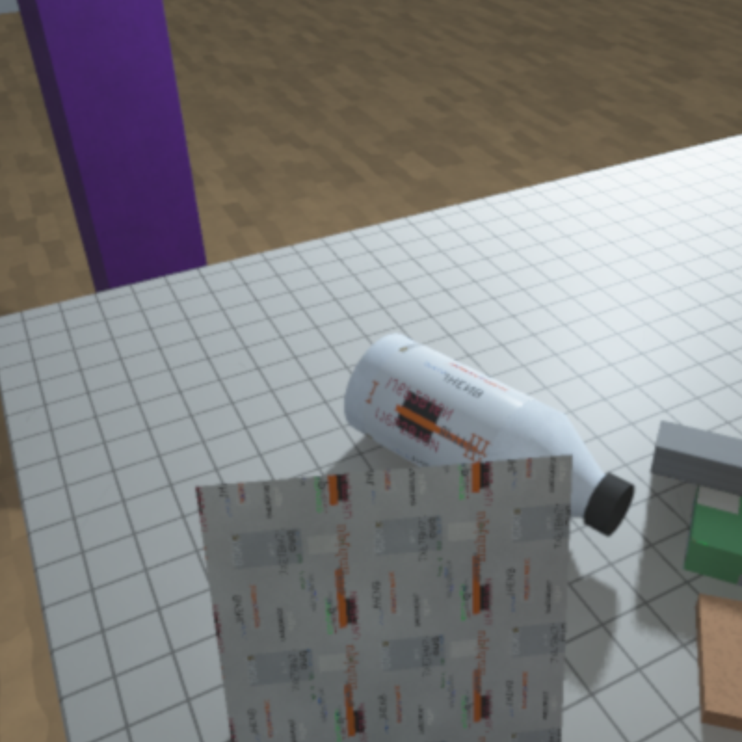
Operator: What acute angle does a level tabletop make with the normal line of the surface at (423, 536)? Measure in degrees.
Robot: 16
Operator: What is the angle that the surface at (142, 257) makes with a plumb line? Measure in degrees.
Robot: 0
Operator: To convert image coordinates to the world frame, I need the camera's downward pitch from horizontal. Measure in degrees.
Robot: 38
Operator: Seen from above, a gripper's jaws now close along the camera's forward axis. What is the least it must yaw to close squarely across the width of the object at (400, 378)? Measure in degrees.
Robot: 42
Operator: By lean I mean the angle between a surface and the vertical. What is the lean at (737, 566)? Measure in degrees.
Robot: 0
